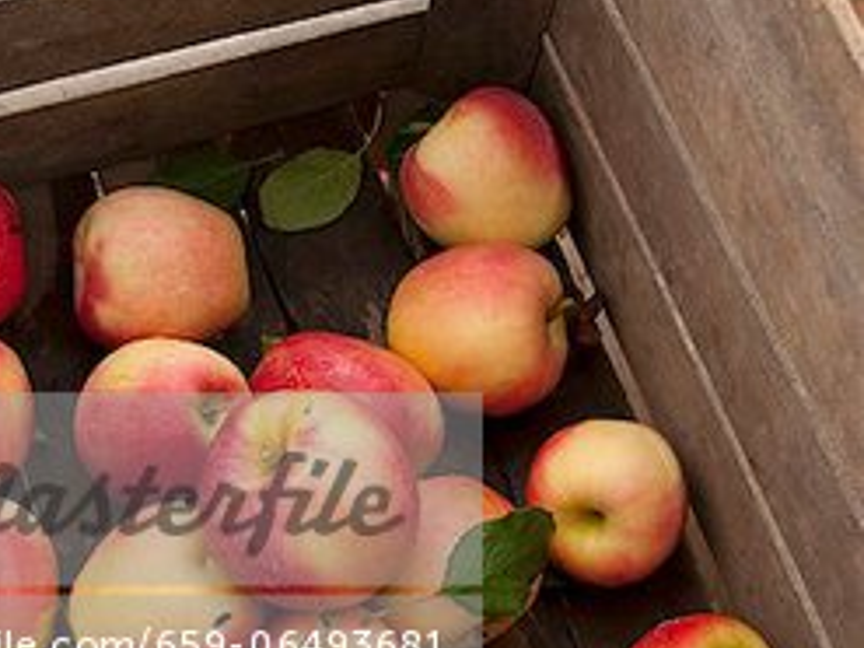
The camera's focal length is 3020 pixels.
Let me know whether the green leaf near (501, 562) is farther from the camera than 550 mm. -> Yes.
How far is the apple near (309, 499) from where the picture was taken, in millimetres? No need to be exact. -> 1158 mm.
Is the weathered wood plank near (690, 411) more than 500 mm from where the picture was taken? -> Yes.
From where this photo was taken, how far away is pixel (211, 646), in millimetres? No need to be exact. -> 1178 mm.
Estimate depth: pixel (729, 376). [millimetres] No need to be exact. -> 1218 mm.
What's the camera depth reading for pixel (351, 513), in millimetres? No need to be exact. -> 1166 mm.
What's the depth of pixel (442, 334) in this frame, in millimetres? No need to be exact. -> 1250 mm.
